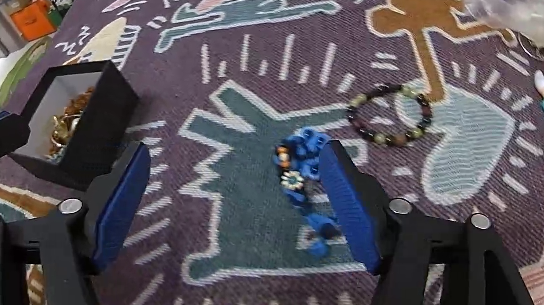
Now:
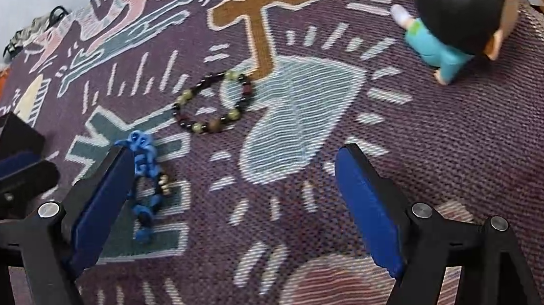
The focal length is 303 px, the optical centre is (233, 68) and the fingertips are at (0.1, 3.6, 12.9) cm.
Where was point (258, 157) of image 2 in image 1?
[438, 179]
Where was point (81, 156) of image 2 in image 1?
[207, 136]
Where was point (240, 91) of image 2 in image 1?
[418, 109]
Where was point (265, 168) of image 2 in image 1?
[444, 191]
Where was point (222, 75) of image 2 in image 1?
[397, 88]
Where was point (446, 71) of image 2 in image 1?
out of view
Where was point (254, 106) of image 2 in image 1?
[431, 129]
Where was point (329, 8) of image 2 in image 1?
[484, 51]
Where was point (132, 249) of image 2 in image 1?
[298, 261]
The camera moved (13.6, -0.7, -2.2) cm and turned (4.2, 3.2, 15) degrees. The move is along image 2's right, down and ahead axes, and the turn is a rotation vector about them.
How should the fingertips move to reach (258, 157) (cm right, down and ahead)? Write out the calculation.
Match in image 1: (438, 179)
Lens distortion: too large to triangulate
Estimated depth ≈ 19.3 cm
Right of the camera = (x - centre x) · depth / focal length = (258 - 233) · 19.3 / 303 = 1.6 cm
Down from the camera = (y - centre y) · depth / focal length = (157 - 68) · 19.3 / 303 = 5.7 cm
From the fingertips = (right, down, depth) - fingertips = (1.6, 5.7, 19.3) - (0.1, 3.6, 12.9) = (1.5, 2.1, 6.4) cm
Is that point where the fingertips would close? no
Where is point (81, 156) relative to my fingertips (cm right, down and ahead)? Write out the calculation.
Match in image 1: (207, 136)
Lens distortion: too large to triangulate
Estimated depth ≈ 26.9 cm
Right of the camera ≈ -15.4 cm
Down from the camera ≈ 8.8 cm
From the fingertips = (right, down, depth) - fingertips = (-15.4, 8.8, 26.9) - (0.1, 3.6, 12.9) = (-15.5, 5.2, 14.0) cm
Is that point where the fingertips would close? no
